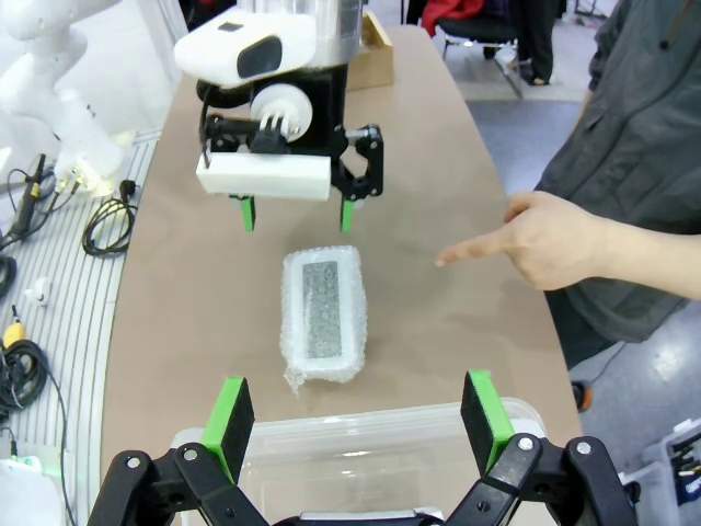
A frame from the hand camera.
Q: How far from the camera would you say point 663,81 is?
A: Somewhere near 0.328 m.
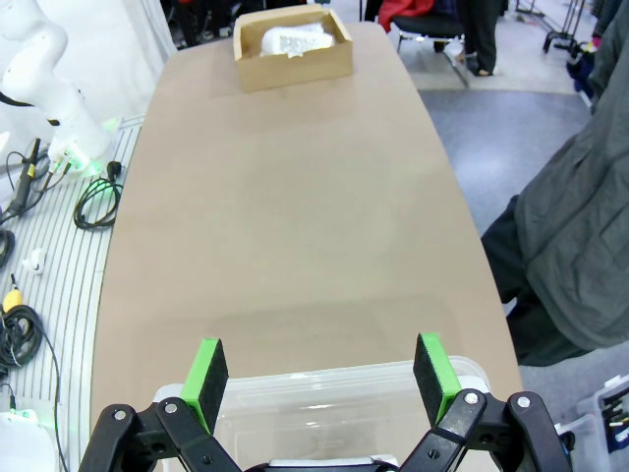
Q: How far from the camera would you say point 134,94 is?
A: Somewhere near 1.827 m.
